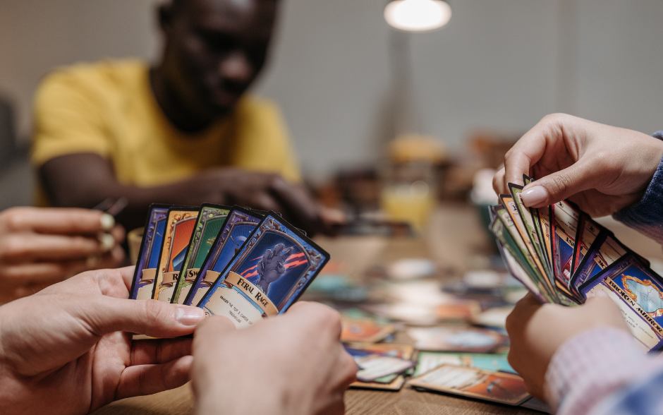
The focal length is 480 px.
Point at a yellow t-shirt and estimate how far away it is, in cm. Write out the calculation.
Pixel: (146, 132)
Edge pixels: (36, 106), (294, 155)
Size in pixels = sqrt((294 - 36)^2 + (155 - 106)^2) = 263 px
Actual size ≈ 50.8 cm
Depth = focal length * actual size / size in pixels = 480 * 50.8 / 263 = 92.7 cm
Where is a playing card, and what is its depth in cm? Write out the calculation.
Pixel: (264, 273)
Edge pixels: (211, 314), (307, 238)
Size in pixels = sqrt((307 - 211)^2 + (314 - 238)^2) = 122 px
Actual size ≈ 8.8 cm
Depth = focal length * actual size / size in pixels = 480 * 8.8 / 122 = 34.6 cm
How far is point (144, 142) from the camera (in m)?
0.920
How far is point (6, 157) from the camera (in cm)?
118.0
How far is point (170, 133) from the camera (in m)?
0.953
